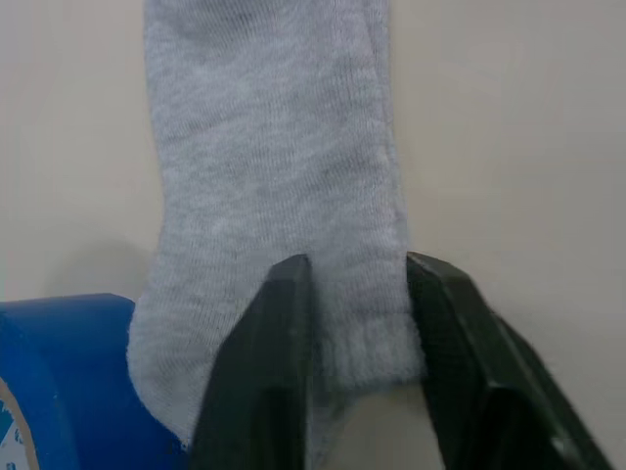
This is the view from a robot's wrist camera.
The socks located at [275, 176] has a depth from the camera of 4.3 inches.
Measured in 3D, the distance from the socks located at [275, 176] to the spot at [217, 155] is 0.8 inches.
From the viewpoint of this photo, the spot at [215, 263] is 4.3 inches away.
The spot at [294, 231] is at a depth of 4.0 inches.
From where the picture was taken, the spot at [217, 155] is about 4.6 inches away.
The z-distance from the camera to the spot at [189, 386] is 3.8 inches.
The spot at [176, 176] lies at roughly 4.8 inches from the camera.
